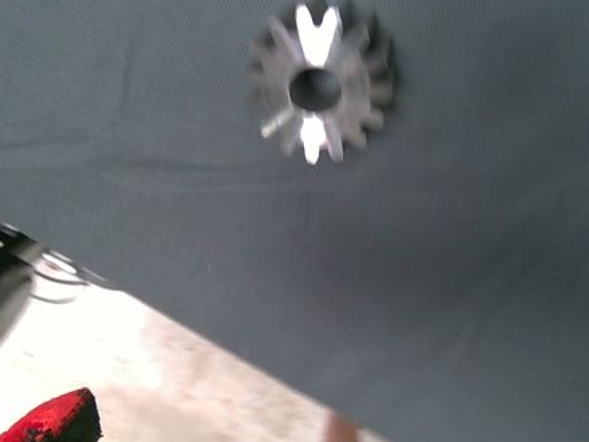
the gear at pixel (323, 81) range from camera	15.1cm
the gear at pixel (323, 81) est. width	3.8cm
